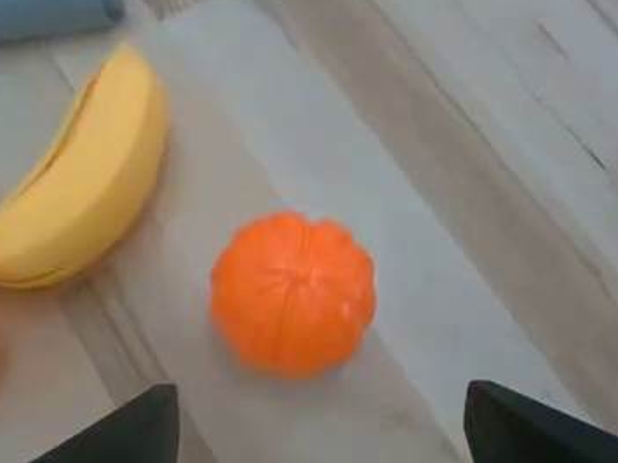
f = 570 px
The length of the banana near [73, 176] is what?
3.3 in.

